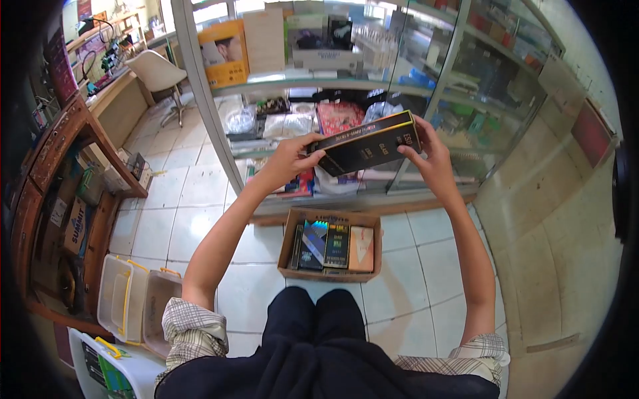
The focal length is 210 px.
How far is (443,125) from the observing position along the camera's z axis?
0.678 metres

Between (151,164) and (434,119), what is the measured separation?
6.024 ft

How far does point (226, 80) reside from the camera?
389 mm

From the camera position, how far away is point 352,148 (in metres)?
0.317

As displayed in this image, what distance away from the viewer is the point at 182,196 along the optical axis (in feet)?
3.275

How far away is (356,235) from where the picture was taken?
0.799 metres

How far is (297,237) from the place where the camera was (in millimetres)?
803

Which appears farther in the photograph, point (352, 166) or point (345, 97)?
point (345, 97)

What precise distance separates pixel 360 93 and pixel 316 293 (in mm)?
779

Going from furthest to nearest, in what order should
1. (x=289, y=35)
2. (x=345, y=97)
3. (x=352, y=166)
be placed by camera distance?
(x=345, y=97) → (x=289, y=35) → (x=352, y=166)

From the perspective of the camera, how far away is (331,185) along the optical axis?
2.646ft

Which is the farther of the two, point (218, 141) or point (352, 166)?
point (218, 141)

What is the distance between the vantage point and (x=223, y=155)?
521 millimetres

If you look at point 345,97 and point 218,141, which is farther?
point 345,97

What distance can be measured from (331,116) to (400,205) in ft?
1.798

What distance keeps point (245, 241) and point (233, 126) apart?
532 millimetres

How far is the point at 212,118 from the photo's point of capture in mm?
422

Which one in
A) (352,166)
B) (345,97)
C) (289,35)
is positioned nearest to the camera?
(352,166)

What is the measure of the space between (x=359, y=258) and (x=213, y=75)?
0.755m

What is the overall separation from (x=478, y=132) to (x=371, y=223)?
0.651 meters

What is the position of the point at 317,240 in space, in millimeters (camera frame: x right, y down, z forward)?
(1, 190, 785)

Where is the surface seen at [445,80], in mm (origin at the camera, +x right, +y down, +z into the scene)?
(333, -290, 396)

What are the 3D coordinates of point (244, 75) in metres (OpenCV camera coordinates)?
(-0.167, -0.267, 0.392)
